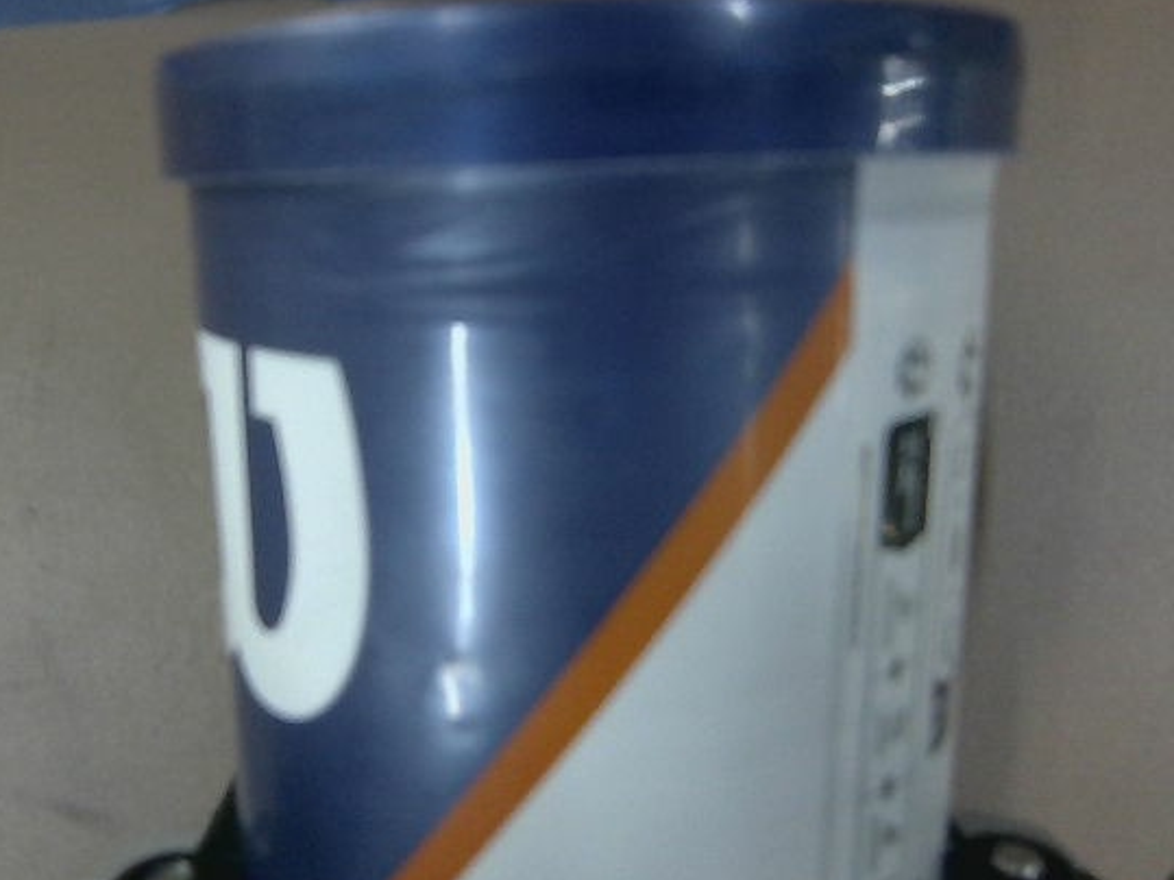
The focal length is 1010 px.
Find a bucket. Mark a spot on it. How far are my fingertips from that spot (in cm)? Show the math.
Where the fingertips would meet: at (556, 744), depth ≈ 16.0 cm
Bucket: at (595, 290), depth ≈ 7.2 cm
Forward = object depth − fingertip depth = 7.2 − 16.0 = -8.8 cm
Right of the fingertips ≈ -0.4 cm
Down from the fingertips ≈ -6.4 cm
Distance = √(forward² + right² + down²) = √((-8.8)² + (-0.4)² + (-6.4)²) = 10.9 cm
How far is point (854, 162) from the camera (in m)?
0.07
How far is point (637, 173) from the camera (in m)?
0.07
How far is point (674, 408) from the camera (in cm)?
7.4
